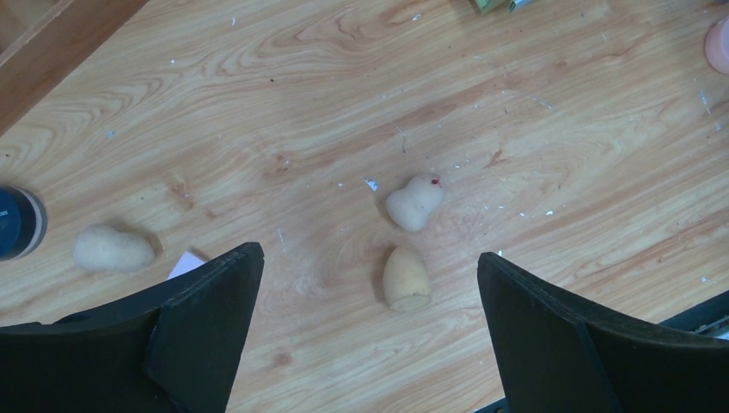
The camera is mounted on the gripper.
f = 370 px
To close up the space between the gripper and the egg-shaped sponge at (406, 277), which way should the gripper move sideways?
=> right
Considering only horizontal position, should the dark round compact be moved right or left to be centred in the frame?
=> right
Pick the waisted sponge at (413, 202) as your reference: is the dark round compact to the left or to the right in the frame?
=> left
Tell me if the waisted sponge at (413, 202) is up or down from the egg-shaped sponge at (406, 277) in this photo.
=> up
